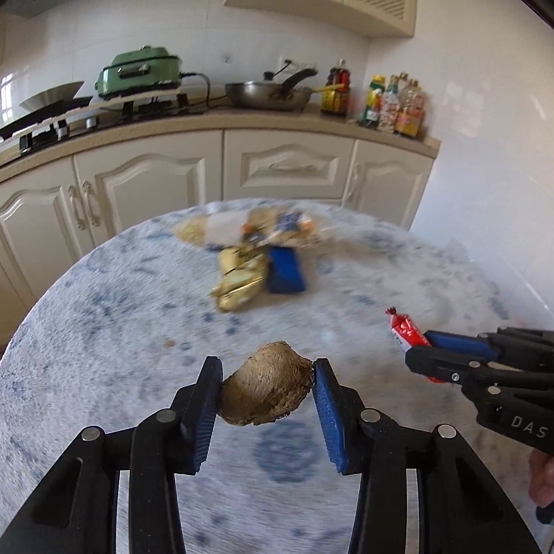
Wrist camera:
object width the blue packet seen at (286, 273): 3.0 centimetres.
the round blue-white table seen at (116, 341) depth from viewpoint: 18.1 centimetres.
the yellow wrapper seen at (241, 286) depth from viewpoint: 20.6 centimetres.
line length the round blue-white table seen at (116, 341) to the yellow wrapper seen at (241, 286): 10.8 centimetres.
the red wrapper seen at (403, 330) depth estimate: 16.0 centimetres.
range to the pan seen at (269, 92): 66.9 centimetres.
